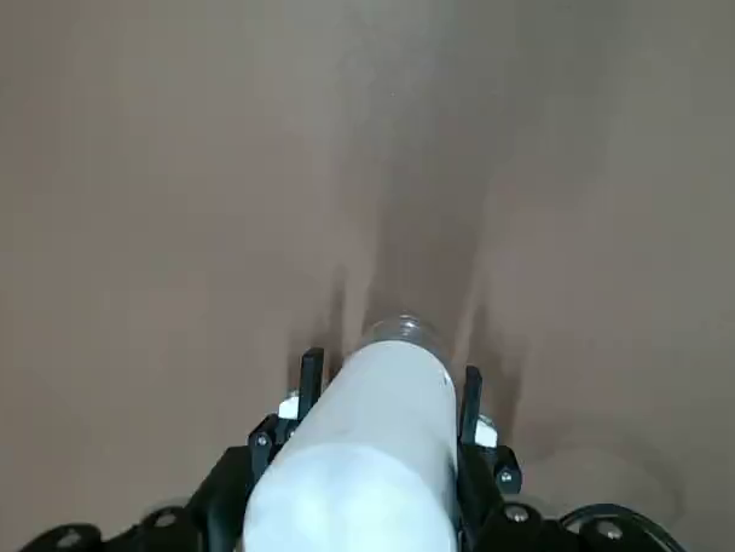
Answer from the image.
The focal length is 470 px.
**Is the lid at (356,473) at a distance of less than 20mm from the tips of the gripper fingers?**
no

